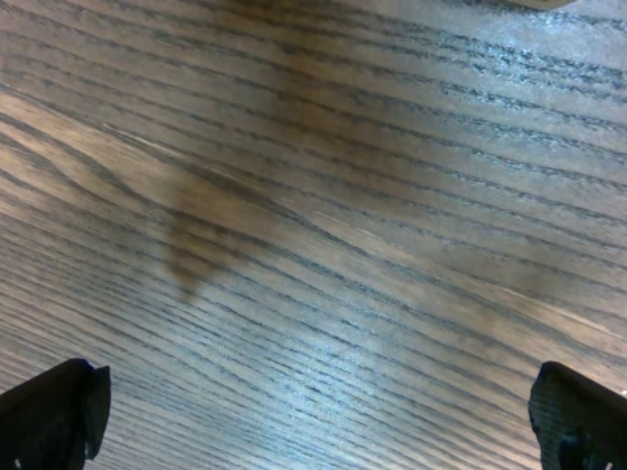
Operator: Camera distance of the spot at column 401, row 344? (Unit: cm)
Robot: 11.9 cm
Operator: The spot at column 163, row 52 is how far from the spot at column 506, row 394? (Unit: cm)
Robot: 12.9 cm
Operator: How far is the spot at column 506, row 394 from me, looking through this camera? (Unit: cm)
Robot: 12.1 cm
